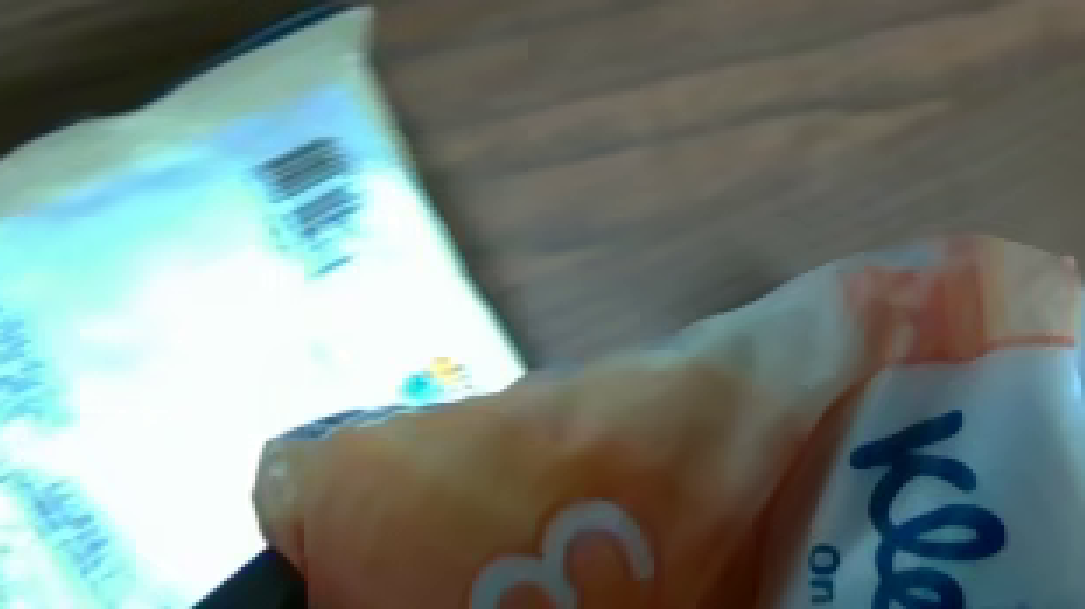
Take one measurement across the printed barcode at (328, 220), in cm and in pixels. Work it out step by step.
Actual size ≈ 2.2 cm
Edges: (299, 149), (345, 259)
Apparent size = √((345 - 299)² + (259 - 149)²) = 119 px
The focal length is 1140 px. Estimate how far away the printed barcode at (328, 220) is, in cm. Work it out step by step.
Distance from the camera = focal length × actual size / apparent size = 1140 × 2.2 / 119 = 21.1 cm
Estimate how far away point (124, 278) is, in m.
0.191
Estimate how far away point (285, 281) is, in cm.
20.6
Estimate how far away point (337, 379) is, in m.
0.211
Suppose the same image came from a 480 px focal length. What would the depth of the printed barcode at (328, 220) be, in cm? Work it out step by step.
Distance from the camera = focal length × actual size / apparent size = 480 × 2.2 / 119 = 8.9 cm
